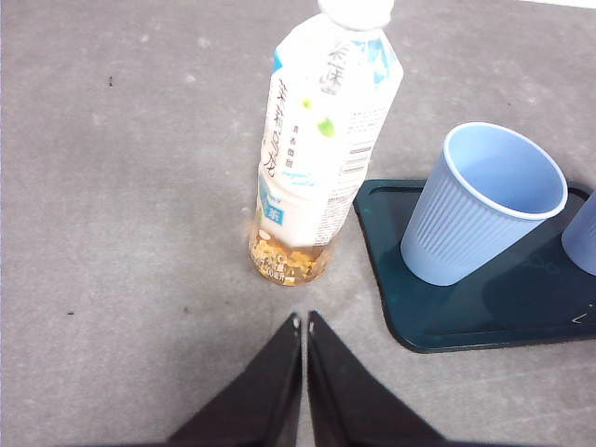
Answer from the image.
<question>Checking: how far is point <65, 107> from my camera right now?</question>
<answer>~38cm.</answer>
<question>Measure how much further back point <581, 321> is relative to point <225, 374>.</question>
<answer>~7cm.</answer>
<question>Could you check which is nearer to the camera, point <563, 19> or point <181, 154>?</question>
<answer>Point <181, 154>.</answer>
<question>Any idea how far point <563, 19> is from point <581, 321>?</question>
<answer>~60cm.</answer>
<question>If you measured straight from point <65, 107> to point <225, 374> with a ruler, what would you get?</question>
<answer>~28cm.</answer>
